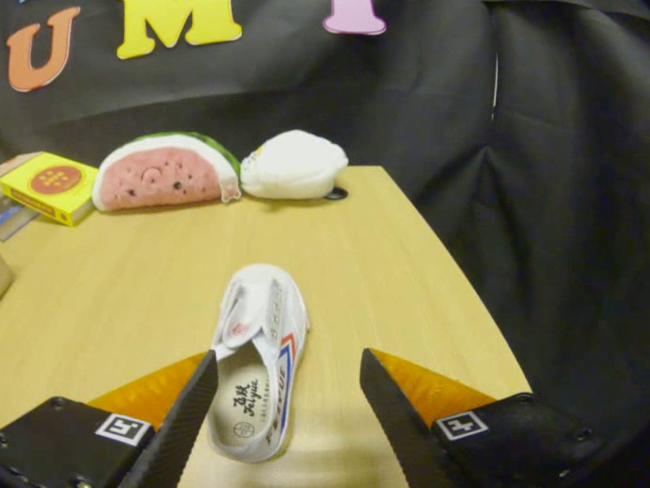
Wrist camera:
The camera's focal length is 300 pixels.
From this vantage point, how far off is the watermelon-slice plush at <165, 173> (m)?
It's 0.493 metres away.
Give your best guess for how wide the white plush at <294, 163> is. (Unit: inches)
7.5 inches, roughly.
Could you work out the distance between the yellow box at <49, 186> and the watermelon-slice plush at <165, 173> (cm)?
approx 30.6 centimetres
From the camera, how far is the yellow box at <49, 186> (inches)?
About 19.2 inches from the camera.
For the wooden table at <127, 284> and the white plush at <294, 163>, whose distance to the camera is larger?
The white plush lies farther out.
